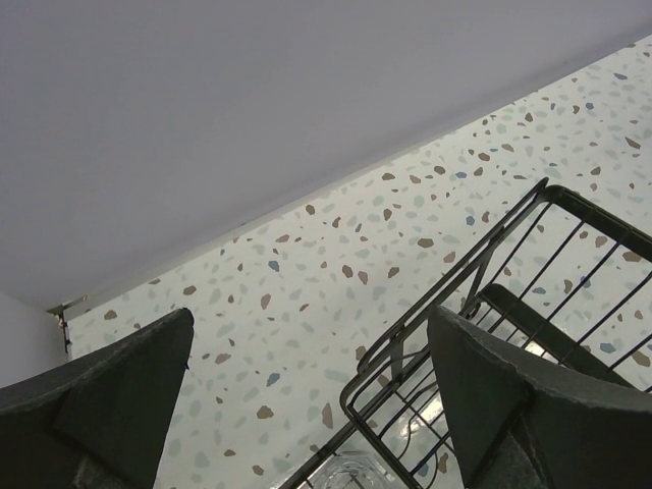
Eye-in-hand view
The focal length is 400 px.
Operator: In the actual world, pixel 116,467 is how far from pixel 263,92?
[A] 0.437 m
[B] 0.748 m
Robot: A
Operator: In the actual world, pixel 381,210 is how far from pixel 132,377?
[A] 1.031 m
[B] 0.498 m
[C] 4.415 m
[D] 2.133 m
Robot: B
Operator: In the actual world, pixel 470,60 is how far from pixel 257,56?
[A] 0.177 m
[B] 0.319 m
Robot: B
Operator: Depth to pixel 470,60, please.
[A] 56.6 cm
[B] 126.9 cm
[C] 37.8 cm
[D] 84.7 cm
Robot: A
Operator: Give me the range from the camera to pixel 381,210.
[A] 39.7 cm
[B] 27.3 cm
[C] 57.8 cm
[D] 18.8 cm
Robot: C
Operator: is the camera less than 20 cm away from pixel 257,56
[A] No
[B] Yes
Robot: A
